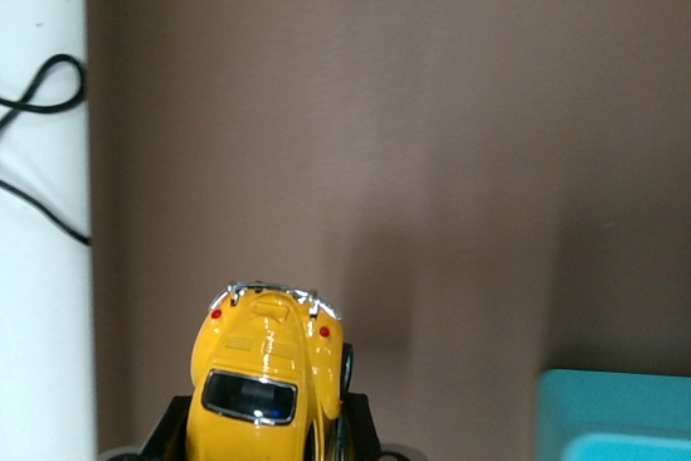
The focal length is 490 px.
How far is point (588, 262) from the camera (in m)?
0.30
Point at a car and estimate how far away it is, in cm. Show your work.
Location: (271, 357)
Edge pixels: (190, 404), (340, 415)
Size in the image = sqrt((340 - 190)**2 + (415 - 404)**2) = 150 px
Real size ~ 4.1 cm
Depth = focal length * real size / size in the image = 490 * 4.1 / 150 = 13.4 cm
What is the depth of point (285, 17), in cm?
32.8
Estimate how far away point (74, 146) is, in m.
0.38
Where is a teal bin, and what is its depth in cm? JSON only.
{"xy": [617, 432], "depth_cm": 21.7}
